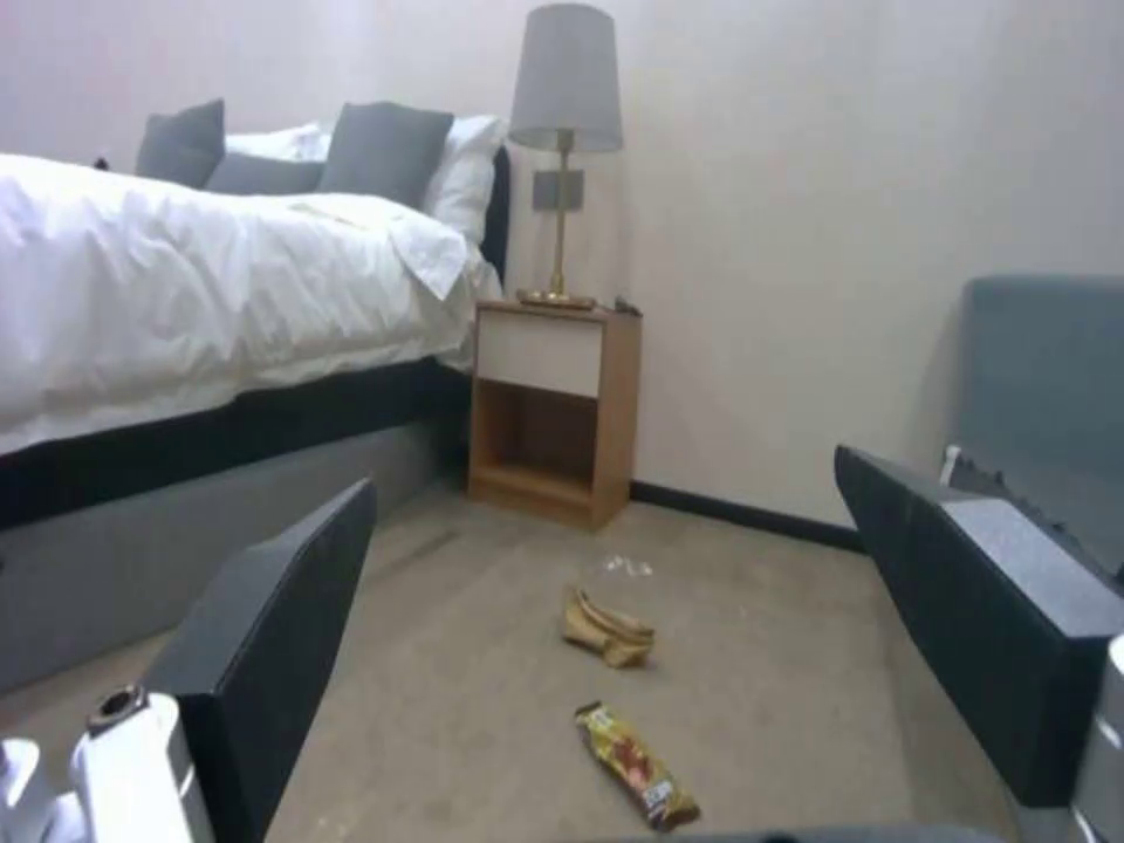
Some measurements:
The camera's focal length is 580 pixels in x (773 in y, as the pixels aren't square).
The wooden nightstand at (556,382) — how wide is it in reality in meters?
0.48
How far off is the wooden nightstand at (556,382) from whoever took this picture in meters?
1.53
